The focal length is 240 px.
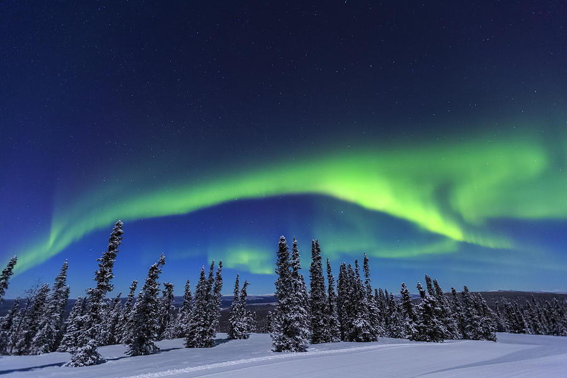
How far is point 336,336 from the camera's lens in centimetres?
4722

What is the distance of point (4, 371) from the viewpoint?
2183 cm

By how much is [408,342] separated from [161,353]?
129ft

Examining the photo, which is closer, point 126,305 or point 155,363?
point 155,363

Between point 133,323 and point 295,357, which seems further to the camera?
point 133,323

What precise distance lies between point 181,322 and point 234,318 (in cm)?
2329

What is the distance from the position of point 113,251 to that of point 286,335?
24789mm

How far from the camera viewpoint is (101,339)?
6353 cm

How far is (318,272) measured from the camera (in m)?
48.5

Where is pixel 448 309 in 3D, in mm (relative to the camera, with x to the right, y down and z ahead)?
(43588, 31798, 63906)

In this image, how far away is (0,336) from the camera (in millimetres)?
51562

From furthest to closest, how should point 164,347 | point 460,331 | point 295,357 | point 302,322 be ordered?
point 460,331 > point 164,347 > point 302,322 > point 295,357

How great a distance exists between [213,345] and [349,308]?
28542mm

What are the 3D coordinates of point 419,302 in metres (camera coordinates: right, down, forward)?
(26.19, 21.72, 46.56)

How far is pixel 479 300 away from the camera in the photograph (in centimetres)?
7175

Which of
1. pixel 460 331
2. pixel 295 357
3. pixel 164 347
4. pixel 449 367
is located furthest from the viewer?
pixel 460 331

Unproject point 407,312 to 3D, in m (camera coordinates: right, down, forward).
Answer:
(25.56, 25.43, 50.06)

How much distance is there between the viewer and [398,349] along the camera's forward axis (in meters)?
29.4

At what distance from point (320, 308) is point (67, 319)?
5563 cm

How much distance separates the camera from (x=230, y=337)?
5912cm

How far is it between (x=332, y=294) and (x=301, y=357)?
33758 mm

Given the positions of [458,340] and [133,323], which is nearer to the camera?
[133,323]

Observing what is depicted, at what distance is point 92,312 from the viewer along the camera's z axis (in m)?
28.0
